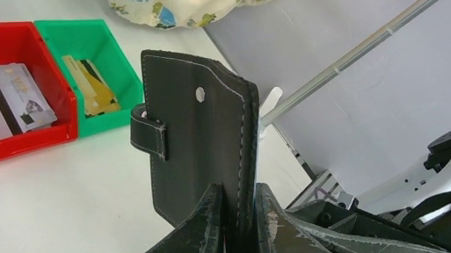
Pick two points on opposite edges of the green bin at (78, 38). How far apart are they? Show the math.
Physical size ~ 18.1 cm
Edge pixels: (75, 20), (117, 127)
Size in pixels = sqrt((117 - 75)**2 + (127 - 20)**2) = 115 px
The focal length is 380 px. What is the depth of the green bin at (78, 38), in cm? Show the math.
Distance from the camera = focal length * physical size / size in pixels = 380 * 18.1 / 115 = 59.8 cm
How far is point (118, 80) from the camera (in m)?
0.650
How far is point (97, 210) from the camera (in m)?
0.555
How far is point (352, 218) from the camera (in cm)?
23.8
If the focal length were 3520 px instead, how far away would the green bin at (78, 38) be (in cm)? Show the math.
Distance from the camera = focal length * physical size / size in pixels = 3520 * 18.1 / 115 = 554.0 cm
